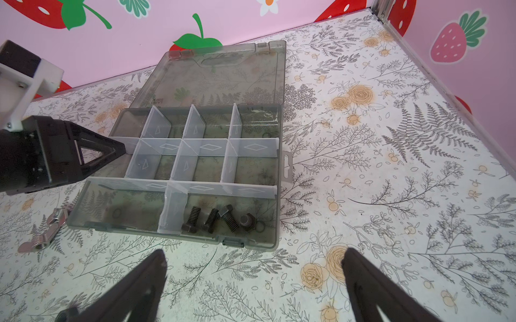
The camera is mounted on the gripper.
**Hey, are your fingertips off to the right of the grey organizer box at [194, 160]?**
Yes.

**Is the robot's gripper left of the black hex-head screw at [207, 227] in this frame?**
No.

**Suppose the gripper extends 16 centimeters forward. Do the fingertips end up beyond the point level with the grey organizer box at [194, 160]?**
No.

**Picture-wise, does getting the grey organizer box at [194, 160] to the black hex-head screw require moving it down or up?**
Down.

